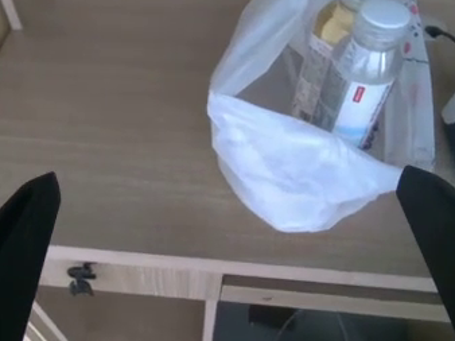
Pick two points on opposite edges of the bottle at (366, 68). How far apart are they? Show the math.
Actual size ≈ 5.4 cm
Endpoints: (332, 52), (393, 81)
Size in the image = √((393 - 332)² + (81 - 52)²) = 68 px
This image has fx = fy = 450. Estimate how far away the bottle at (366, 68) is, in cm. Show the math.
Distance = focal length × actual size / size in the image = 450 × 5.4 / 68 = 35.7 cm
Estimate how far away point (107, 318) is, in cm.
101.6
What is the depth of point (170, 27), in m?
0.642
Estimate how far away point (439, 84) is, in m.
0.579
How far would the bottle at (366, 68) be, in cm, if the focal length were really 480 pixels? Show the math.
Distance = focal length × actual size / size in the image = 480 × 5.4 / 68 = 38.1 cm
